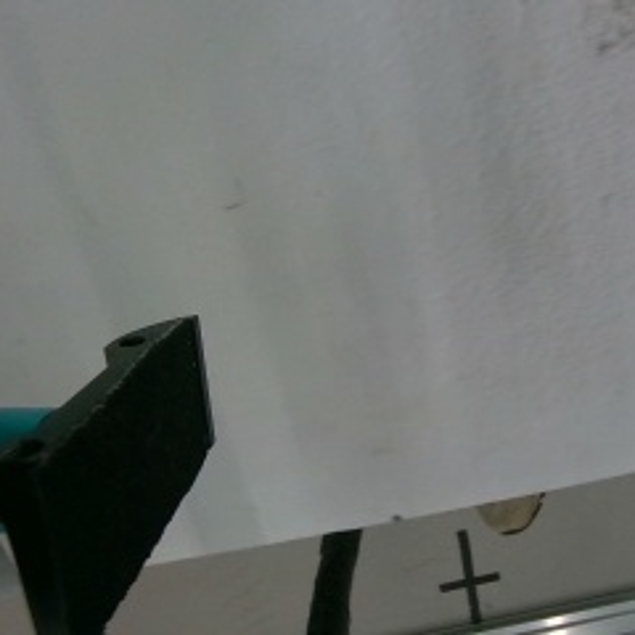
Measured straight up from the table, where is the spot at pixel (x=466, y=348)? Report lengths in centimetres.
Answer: roughly 0.0 cm
